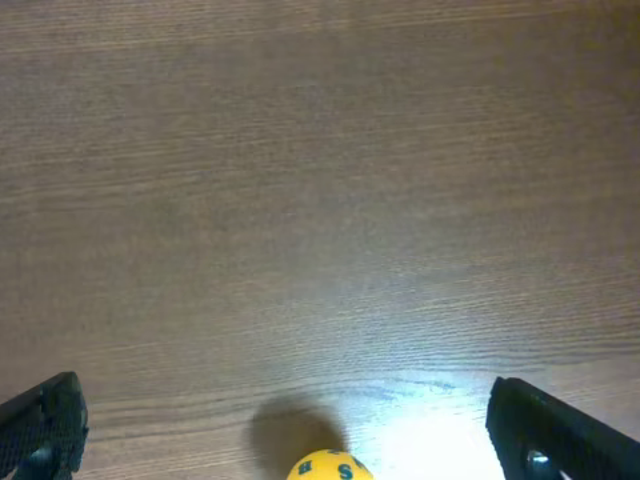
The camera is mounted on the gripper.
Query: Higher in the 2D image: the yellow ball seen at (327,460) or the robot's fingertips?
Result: the robot's fingertips
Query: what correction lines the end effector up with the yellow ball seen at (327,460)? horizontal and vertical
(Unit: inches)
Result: right: 0.9, then down: 7.3
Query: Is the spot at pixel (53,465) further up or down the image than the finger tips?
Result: down
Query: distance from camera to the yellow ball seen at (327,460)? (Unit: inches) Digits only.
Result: 11.4
